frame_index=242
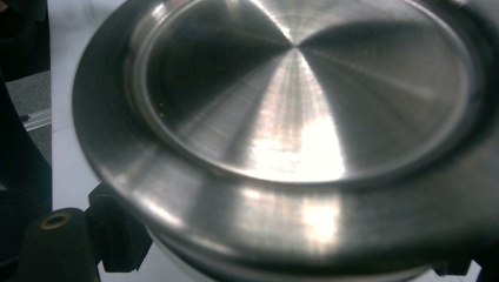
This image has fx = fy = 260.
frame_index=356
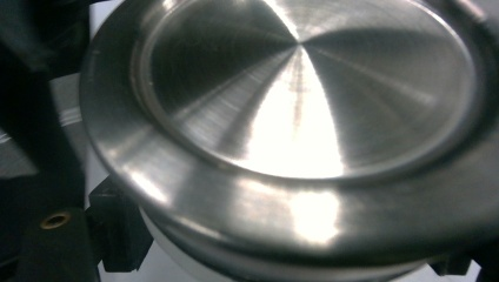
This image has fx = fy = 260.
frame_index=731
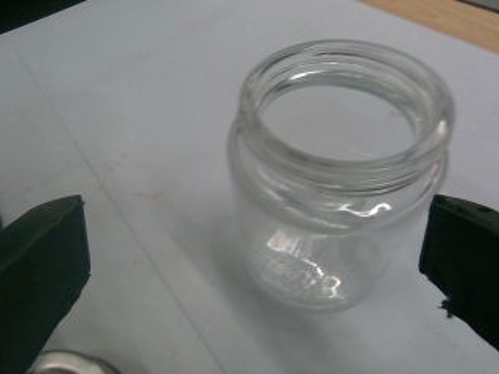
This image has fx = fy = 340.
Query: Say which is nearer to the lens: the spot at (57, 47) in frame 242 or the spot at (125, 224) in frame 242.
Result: The spot at (125, 224) in frame 242
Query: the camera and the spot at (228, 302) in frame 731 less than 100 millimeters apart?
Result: Nope
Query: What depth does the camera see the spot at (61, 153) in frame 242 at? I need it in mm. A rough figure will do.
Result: 193 millimeters
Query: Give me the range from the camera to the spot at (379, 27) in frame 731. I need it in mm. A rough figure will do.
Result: 315 millimeters
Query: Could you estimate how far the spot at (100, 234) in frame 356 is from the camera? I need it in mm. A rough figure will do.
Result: 76 millimeters
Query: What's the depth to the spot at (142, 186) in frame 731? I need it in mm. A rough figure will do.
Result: 218 millimeters
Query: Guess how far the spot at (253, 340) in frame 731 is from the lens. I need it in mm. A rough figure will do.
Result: 160 millimeters
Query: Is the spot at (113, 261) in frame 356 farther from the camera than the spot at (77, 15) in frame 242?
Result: Nope
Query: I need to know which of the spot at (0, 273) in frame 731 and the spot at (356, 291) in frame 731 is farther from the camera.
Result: The spot at (356, 291) in frame 731
